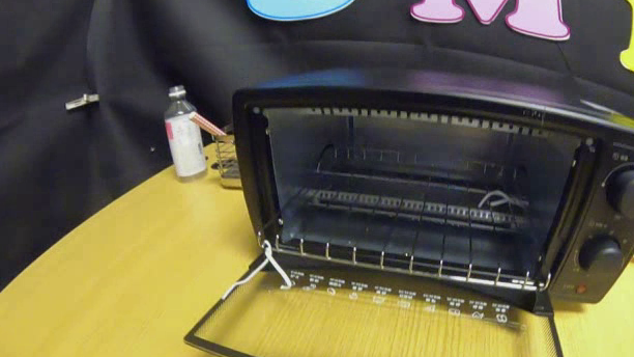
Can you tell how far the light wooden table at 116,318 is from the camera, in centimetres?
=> About 29.1 centimetres
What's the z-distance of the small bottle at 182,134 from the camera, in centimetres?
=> About 55.1 centimetres
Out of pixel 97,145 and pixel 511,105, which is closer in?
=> Pixel 511,105
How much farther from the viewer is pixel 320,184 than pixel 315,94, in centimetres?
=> About 14.8 centimetres
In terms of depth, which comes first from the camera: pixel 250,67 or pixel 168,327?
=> Pixel 168,327
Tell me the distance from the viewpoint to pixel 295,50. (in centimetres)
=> About 74.9 centimetres
